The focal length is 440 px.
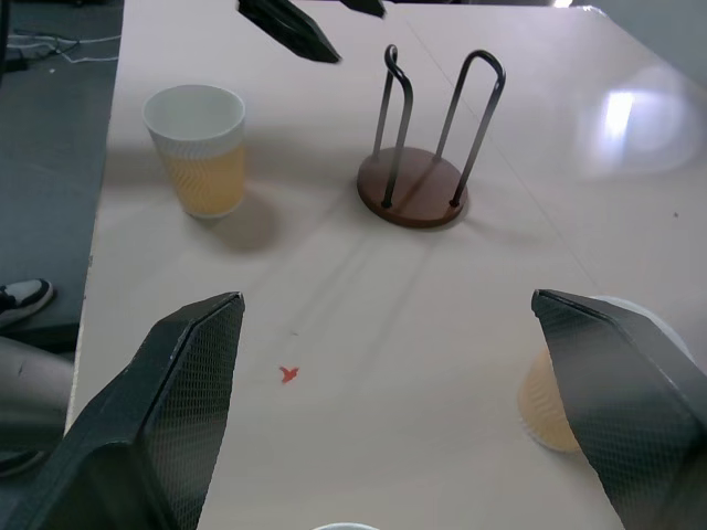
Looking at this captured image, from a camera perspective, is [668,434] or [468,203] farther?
[468,203]

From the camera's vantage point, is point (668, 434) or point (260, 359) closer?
point (668, 434)

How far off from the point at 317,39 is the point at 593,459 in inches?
10.84

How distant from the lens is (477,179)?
414 mm

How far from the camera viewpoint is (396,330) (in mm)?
307

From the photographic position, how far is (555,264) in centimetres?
36.0

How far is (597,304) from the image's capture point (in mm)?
85

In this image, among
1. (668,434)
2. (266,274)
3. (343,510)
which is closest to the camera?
(668,434)

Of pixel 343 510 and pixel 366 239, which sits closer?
pixel 343 510

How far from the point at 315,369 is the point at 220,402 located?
8.00 inches

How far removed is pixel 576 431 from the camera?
0.085 metres

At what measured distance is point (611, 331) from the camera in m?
0.075

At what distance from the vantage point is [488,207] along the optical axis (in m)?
0.394

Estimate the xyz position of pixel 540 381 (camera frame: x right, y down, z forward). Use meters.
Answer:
(0.112, 0.067, 0.255)

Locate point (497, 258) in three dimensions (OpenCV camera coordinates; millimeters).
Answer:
(122, -7, 358)

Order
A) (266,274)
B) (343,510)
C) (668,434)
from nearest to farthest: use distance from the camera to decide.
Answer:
(668,434) < (343,510) < (266,274)

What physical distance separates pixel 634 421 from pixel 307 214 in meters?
0.314

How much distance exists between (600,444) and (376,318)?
23.6 centimetres

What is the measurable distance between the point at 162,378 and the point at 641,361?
2.92 inches

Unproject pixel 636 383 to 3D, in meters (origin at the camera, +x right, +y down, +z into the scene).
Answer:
(0.046, 0.018, 0.069)

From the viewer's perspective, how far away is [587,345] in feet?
0.267

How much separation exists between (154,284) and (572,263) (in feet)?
1.083

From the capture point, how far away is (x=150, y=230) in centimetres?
33.6
